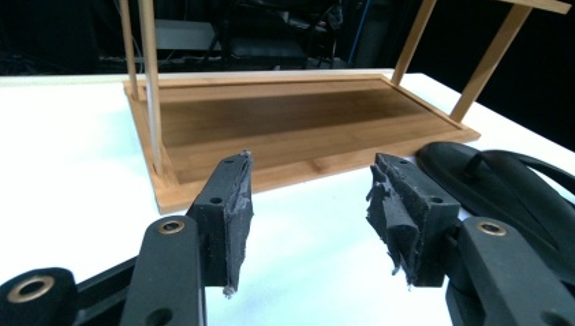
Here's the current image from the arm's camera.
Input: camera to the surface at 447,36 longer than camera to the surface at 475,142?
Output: yes
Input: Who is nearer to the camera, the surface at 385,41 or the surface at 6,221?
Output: the surface at 6,221
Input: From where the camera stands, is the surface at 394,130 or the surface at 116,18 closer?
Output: the surface at 394,130
